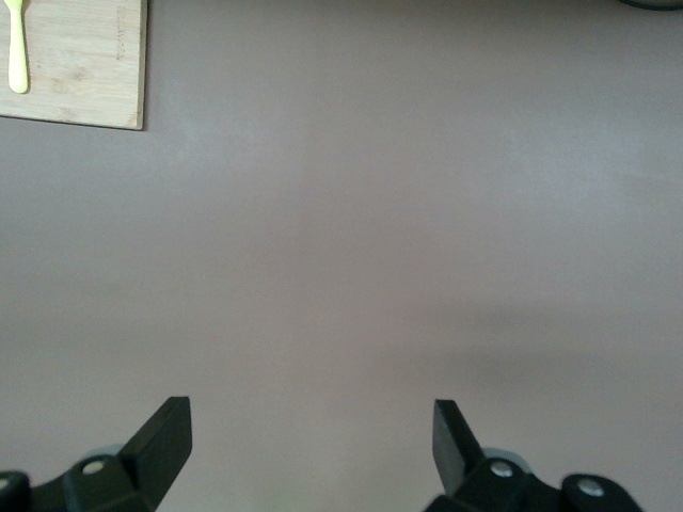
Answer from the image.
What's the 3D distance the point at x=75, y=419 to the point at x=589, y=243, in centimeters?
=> Around 83.2 cm
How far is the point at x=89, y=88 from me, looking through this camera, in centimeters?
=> Around 56.1 cm
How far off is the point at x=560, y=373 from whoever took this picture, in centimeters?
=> Around 63.4 cm
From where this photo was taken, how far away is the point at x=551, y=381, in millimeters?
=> Around 636 mm
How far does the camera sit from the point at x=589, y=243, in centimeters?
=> Around 60.6 cm
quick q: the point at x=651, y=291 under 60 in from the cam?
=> Yes
